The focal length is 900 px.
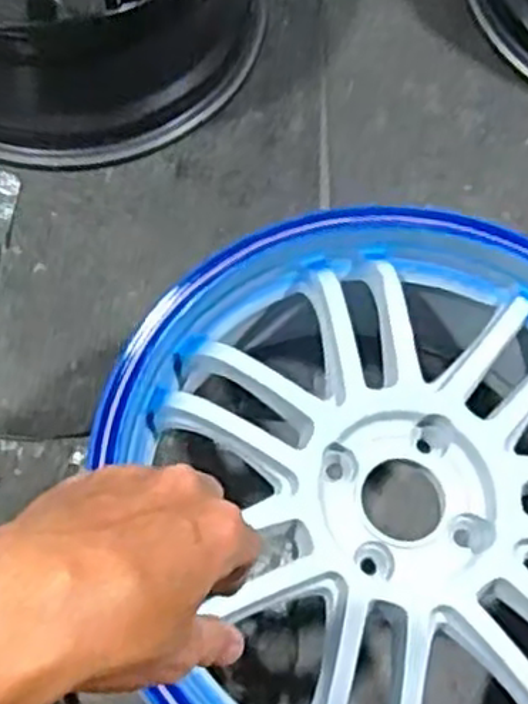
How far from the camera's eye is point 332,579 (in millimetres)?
596

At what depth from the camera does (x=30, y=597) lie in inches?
10.47

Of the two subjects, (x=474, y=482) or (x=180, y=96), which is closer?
(x=474, y=482)

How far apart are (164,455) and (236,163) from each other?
317 mm

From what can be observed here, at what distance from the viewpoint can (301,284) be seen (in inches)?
27.28

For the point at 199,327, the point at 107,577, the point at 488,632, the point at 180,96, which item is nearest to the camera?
the point at 107,577

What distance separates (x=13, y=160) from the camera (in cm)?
92.0

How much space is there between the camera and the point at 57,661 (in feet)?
0.862

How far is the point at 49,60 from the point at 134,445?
46.1 centimetres

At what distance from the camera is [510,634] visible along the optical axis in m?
0.602

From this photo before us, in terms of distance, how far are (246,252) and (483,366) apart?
0.189 metres

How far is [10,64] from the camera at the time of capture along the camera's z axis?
891 mm

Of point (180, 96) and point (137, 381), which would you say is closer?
point (137, 381)

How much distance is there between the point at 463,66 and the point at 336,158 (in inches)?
7.38

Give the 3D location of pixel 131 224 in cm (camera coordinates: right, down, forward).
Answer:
(-13.4, -12.8, 89.9)

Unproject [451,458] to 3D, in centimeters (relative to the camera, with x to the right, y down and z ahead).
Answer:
(13.3, 7.6, 65.7)

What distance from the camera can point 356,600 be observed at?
59.2cm

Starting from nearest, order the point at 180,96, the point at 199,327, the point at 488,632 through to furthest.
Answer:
the point at 488,632 < the point at 199,327 < the point at 180,96

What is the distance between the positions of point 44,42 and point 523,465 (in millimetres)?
606

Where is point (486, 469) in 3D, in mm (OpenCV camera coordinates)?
(153, 82, 641)

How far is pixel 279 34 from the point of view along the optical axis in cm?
99.8

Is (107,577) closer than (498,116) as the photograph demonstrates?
Yes

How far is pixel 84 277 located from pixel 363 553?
40.6 centimetres
